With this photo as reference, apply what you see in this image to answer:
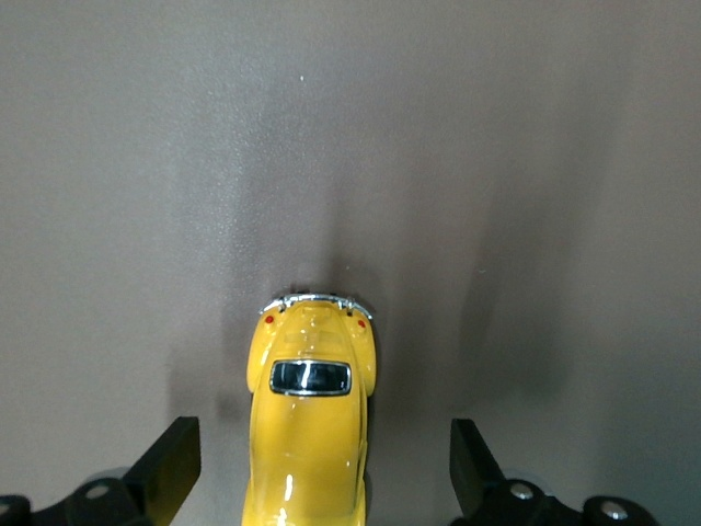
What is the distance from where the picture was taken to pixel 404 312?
16.8 centimetres

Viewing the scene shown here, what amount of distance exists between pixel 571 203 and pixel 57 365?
0.687ft

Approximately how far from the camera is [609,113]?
0.524ft

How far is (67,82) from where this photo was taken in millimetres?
148

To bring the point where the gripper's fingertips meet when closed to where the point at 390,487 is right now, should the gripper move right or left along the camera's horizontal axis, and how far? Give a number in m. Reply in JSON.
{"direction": "right", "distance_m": 0.026}

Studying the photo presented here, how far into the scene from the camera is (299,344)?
0.139m

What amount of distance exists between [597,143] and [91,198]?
191mm

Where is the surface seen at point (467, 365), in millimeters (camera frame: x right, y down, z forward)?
(46, 40, 172)

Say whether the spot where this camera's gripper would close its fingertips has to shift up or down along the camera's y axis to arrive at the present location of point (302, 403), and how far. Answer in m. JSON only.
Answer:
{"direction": "up", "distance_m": 0.020}

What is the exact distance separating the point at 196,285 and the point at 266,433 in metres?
0.062

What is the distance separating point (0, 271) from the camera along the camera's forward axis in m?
0.157

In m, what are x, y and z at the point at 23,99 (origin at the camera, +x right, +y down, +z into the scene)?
(-0.116, -0.059, 0.148)

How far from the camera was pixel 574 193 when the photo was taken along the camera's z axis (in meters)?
0.164

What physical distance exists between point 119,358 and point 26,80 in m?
0.105

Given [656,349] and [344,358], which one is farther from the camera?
[656,349]

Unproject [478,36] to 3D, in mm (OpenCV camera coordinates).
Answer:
(45, -84, 153)

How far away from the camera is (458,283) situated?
6.57 inches

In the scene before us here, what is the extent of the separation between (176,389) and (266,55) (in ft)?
0.430

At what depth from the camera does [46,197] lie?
15.3cm

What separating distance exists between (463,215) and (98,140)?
137mm

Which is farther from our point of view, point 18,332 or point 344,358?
point 18,332

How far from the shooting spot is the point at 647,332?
0.175 metres

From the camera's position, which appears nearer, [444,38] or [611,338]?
[444,38]

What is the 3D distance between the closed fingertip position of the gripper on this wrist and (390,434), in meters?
0.029

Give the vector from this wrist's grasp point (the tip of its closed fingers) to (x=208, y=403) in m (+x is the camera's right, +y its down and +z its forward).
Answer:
(-0.048, -0.008, 0.005)
